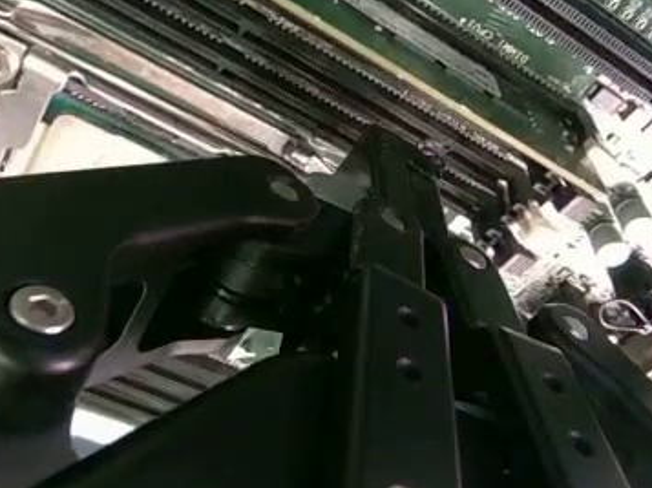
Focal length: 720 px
**Question:** What distance is pixel (x=450, y=8) from the camera at?
**Answer:** 15 cm

**Question:** What distance is pixel (x=636, y=370) from the camera at?
**Answer:** 11 cm

**Question:** What distance is pixel (x=94, y=340) from the camera at?
**Answer:** 7 cm

**Question:** What distance is pixel (x=57, y=368) from the camera at?
**Answer:** 7 cm

**Question:** What distance is pixel (x=472, y=201) from the camera at?
**Answer:** 17 cm

